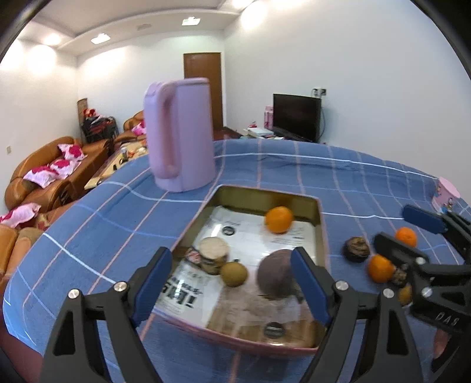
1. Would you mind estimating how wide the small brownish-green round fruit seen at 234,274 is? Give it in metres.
0.026
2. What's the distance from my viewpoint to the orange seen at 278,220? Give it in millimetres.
224
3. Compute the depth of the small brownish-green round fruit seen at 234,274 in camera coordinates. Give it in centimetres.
16.4
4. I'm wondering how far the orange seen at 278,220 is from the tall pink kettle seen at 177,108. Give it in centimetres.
23.3
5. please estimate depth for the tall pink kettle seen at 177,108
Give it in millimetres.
258
